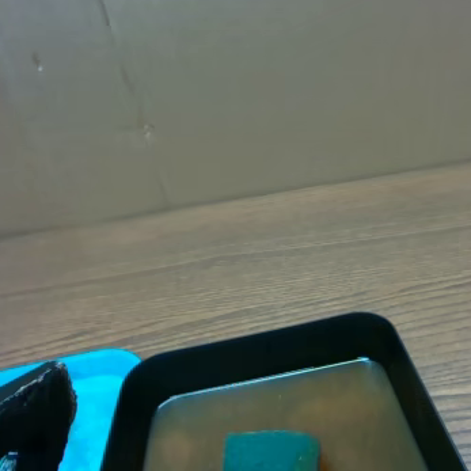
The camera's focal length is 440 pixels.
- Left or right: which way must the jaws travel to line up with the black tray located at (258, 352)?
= left
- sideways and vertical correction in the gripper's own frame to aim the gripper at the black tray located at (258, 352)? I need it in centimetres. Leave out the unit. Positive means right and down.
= -1.7, 14.5
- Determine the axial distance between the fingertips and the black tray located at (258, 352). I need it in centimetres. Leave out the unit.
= 17.9
